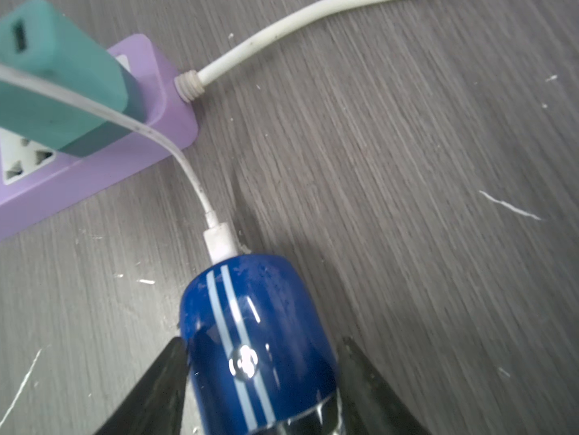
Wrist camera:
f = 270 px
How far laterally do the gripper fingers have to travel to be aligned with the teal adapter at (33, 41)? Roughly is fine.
7 centimeters to the left or so.

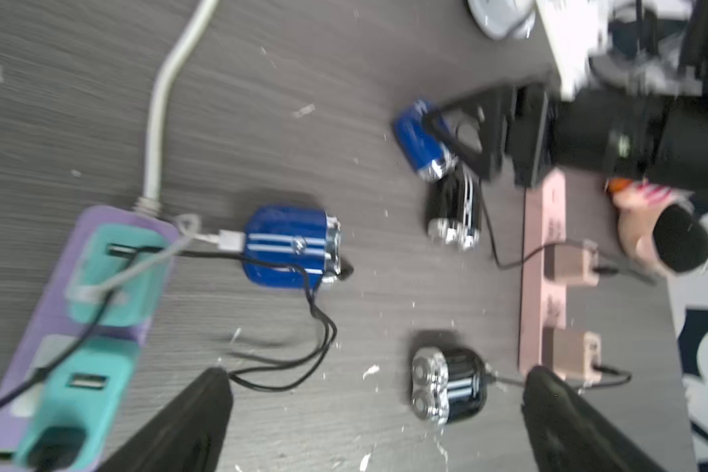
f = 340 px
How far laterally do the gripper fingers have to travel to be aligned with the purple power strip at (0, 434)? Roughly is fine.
17 centimeters to the left or so.

